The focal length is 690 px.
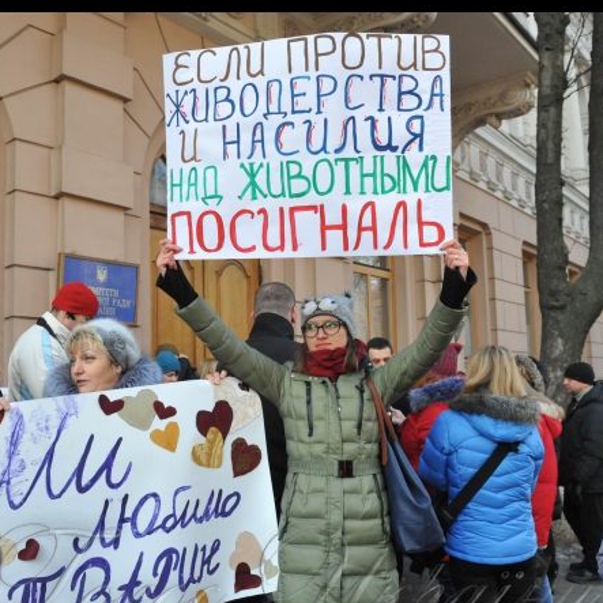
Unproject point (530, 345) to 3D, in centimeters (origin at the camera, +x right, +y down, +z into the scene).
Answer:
(492, 94, 1487)

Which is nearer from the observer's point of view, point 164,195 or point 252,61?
point 252,61

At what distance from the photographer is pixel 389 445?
97.3 inches

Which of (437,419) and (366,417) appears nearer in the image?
(366,417)

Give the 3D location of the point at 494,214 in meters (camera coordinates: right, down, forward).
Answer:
(3.51, -1.58, 12.65)

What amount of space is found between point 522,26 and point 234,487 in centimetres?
854

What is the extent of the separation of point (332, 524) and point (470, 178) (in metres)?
10.3

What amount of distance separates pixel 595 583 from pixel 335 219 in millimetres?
3675

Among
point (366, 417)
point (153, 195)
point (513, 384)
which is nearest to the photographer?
point (366, 417)

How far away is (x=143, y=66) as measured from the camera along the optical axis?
675 cm

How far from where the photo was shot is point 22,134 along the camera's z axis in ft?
18.3

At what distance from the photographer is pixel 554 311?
6.15 m

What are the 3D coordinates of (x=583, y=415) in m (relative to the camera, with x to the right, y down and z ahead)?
(2.06, 0.84, 5.03)

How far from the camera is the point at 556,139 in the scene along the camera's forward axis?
6416 millimetres

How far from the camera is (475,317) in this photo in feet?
41.0

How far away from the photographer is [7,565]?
2308mm

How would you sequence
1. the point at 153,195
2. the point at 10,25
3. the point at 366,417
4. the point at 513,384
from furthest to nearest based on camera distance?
the point at 153,195 → the point at 10,25 → the point at 513,384 → the point at 366,417

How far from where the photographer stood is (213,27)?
739 cm

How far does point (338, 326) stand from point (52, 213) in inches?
154

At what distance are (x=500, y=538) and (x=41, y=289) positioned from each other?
161 inches

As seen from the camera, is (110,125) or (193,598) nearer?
(193,598)

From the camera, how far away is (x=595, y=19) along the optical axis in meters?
6.90

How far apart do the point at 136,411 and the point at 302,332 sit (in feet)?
2.28
